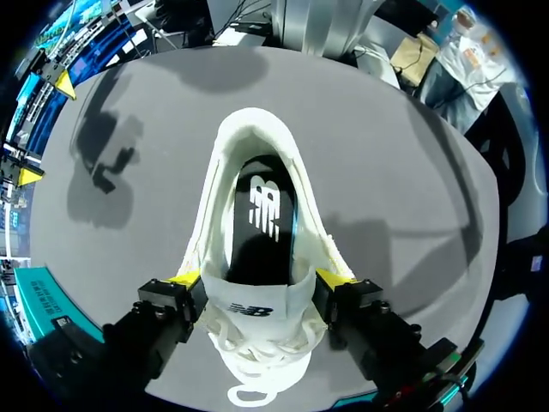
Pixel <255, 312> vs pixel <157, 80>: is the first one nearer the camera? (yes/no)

Yes.

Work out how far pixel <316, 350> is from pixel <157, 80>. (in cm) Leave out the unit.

52.2

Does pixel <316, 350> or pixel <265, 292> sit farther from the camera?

pixel <316, 350>

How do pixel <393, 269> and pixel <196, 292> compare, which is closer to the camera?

pixel <196, 292>

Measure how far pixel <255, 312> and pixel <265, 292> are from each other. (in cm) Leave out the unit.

1.5

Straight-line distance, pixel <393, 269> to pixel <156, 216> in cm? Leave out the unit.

32.7

